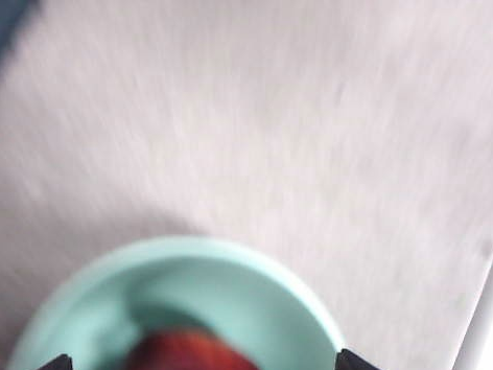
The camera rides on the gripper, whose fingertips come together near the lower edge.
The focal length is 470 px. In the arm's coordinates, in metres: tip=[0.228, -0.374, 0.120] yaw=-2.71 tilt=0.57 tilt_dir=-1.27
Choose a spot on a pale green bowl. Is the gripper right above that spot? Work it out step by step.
Pale green bowl: at (213, 284)
Going straight down, the gripper lands at: (198, 361)
Error right in the picture ≈ 0.007 m
Error up in the picture ≈ 0.030 m
Picture right, in the arm's axes = (cos(yaw), sin(yaw)) = (cos(-2.71), sin(-2.71)) = (-0.908, -0.418)
Picture up, in the arm's axes = (-sin(yaw), cos(yaw)) = (0.418, -0.908)
Move = error right · picture right + error up · picture up = 0.007 · (-0.908, -0.418) + 0.030 · (0.418, -0.908) = (0.006, -0.030) m
Target = tip + move = (0.228, -0.374) + (0.006, -0.030) = (0.234, -0.404) m
Distance to move = √(0.006² + (-0.030)²) = 0.031 m
Lined up (within 0.02 m)? 0.031 ≥ 0.02, so no
